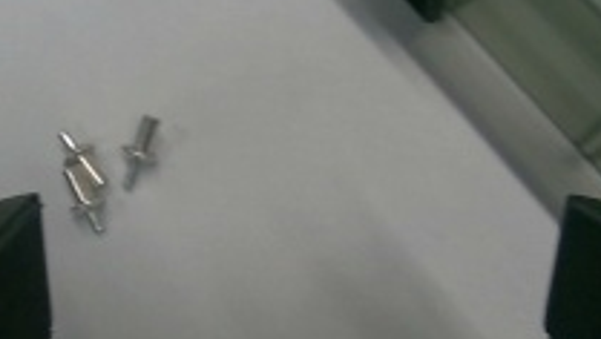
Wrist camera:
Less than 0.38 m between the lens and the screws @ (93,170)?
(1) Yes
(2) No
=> (1)
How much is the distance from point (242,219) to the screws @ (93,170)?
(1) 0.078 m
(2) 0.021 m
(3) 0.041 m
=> (3)
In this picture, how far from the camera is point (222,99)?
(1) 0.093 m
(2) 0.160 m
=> (2)
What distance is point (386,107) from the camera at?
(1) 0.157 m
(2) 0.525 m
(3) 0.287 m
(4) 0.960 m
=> (1)
